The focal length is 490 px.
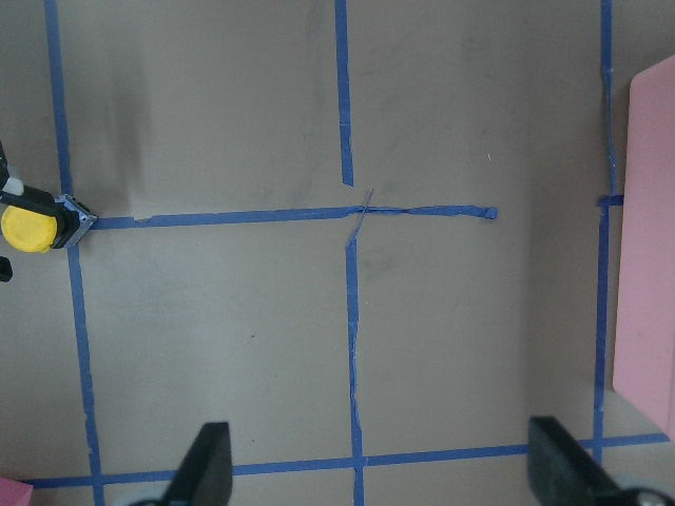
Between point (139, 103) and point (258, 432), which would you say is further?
point (258, 432)

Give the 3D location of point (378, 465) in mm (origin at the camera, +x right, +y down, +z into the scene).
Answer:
(38, 201, 467)

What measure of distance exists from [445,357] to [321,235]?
0.164 meters

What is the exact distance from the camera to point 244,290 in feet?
1.446

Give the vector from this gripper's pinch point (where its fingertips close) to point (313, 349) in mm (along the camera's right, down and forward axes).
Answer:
(-35, 30, 290)

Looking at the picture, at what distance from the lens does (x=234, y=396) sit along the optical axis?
1.482ft

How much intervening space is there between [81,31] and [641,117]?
1.580 ft

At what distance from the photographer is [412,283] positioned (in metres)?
0.448

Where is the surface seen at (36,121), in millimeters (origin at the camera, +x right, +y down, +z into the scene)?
(-257, -113, 414)

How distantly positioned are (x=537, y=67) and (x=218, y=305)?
353 millimetres

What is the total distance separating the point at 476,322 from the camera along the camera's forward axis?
0.456m

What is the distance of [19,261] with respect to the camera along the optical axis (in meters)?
0.427

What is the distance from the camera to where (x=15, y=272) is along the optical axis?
0.428 meters

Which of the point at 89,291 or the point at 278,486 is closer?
the point at 89,291

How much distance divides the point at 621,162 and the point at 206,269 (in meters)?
0.389

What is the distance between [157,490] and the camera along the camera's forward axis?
0.458 m

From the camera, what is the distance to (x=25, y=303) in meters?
0.432

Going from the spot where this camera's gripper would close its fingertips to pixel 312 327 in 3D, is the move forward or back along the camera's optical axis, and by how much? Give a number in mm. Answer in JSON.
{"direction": "forward", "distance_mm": 288}

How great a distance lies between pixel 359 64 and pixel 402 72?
1.50 inches

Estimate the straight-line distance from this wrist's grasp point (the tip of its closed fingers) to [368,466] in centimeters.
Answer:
33.9

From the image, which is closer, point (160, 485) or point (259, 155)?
point (259, 155)

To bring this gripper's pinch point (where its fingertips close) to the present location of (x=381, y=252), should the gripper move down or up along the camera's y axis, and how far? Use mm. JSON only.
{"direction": "up", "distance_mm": 60}

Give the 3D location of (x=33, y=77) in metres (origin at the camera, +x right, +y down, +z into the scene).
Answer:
(-0.257, -0.149, 0.410)

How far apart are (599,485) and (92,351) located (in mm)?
435

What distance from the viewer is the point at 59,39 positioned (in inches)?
16.02
